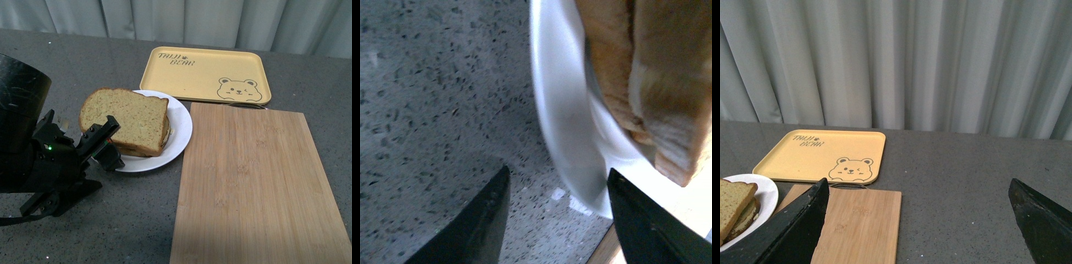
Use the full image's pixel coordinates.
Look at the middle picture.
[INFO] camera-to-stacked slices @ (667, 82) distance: 5.2 cm
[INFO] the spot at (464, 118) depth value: 8.3 cm
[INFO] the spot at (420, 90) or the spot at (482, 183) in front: the spot at (420, 90)
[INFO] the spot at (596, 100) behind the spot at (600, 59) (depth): 2.3 cm
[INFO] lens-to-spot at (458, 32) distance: 7.2 cm
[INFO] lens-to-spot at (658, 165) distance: 12.2 cm
